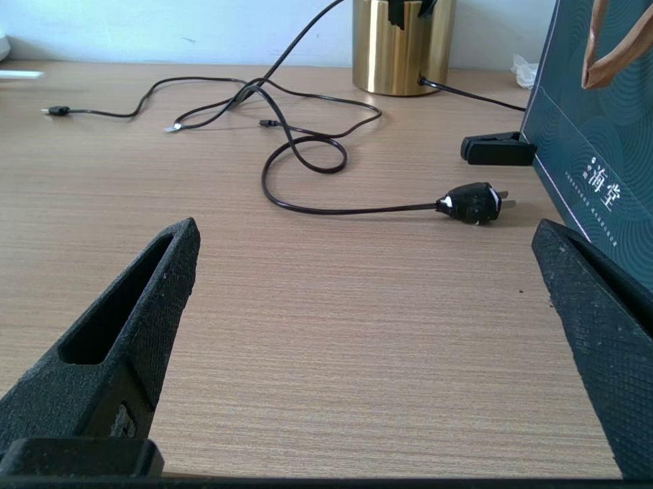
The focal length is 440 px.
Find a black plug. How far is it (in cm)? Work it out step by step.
Location: (474, 202)
Endpoints: (475, 183), (475, 223)
Size in pixels = 223 - 183 = 40 px
Physical size: about 2.8 cm
Distance from the camera = focal length * physical size / size in pixels = 440 * 2.8 / 40 = 30.8 cm
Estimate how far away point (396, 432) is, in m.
0.193
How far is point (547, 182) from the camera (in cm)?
34.9
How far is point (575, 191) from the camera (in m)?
0.303
